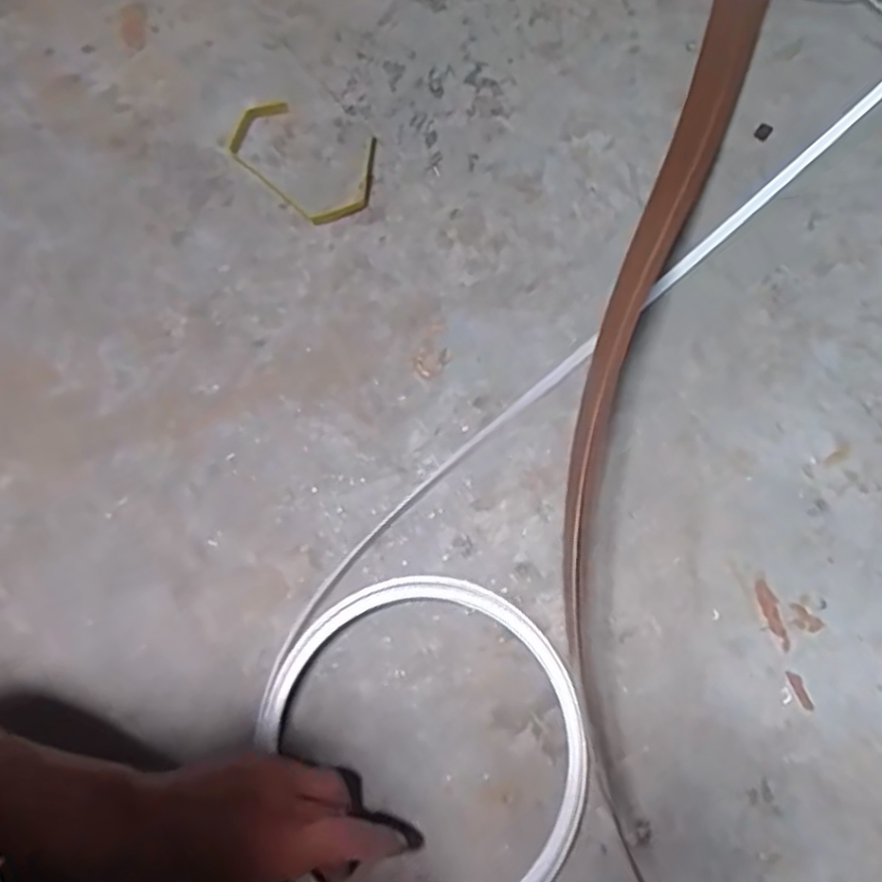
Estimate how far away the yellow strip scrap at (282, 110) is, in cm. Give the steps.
Edge pixels: (228, 139), (371, 193)
Physical size ~ 13.3 cm
Size in pixels = sqrt((371 - 228)**2 + (193 - 139)**2) = 153 px
Focal length ~ 760 px
Depth = focal length * physical size / size in pixels = 760 * 13.3 / 153 = 66.1 cm
